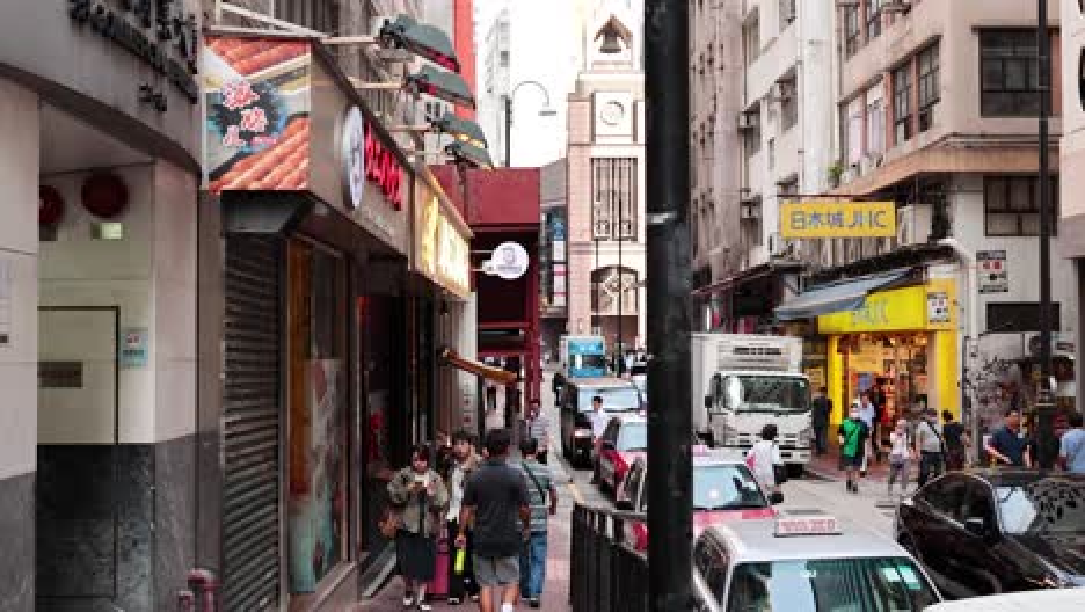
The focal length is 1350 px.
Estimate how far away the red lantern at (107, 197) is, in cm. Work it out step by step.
Edges: (80, 194), (129, 194)
True span ≈ 27.2 cm
Span in pixels = 129 - 80 = 49 px
Distance = focal length · true span / span in pixels = 1350 · 27.2 / 49 = 749.4 cm
